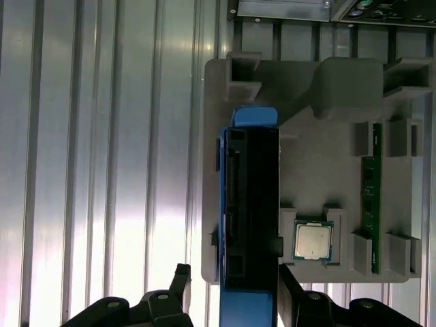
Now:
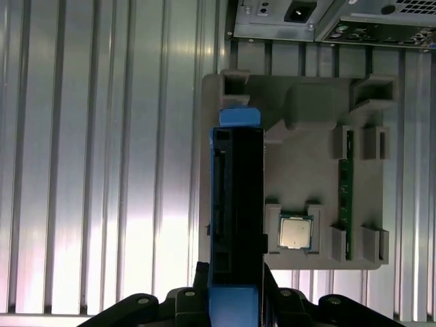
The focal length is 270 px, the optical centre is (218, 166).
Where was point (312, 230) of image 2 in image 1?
[332, 238]
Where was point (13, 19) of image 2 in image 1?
out of view
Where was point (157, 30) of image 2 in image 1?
[151, 10]
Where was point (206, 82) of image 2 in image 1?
[210, 67]
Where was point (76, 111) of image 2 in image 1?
[58, 102]
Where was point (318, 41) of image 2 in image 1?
[334, 21]
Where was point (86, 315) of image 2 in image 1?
out of view
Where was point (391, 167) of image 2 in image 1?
[420, 165]
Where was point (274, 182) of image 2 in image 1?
[286, 182]
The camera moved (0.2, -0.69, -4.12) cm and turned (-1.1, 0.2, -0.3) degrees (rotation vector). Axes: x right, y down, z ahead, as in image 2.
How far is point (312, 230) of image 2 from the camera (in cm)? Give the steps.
In image 1: (332, 238)
Lens distortion: small
Corrected for the turn = (332, 238) rotated by (1.1, -0.2, 0.3) degrees = (330, 233)
Parallax in x = 330 - 312 = 18 px
Pixels from centre = 330 - 218 = 112 px
Depth = (focal length * move right - pixels from centre * move ahead) / parallax = (270 * 0.2 - 112 * (-4.12)) / 18 = (54 - (-461.44)) / 18 = 515.44 / 18 = 28.6 cm
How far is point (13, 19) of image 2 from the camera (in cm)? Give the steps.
In image 1: out of view, so can't triangulate
Depth by eye: about 30.2 cm
